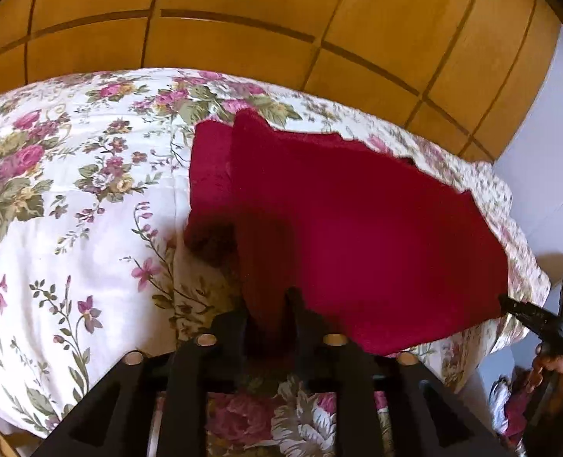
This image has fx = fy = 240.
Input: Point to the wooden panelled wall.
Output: (271,35)
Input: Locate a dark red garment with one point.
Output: (368,230)
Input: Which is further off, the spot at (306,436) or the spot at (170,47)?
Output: the spot at (170,47)
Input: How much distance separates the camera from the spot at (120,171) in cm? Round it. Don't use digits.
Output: seventeen centimetres
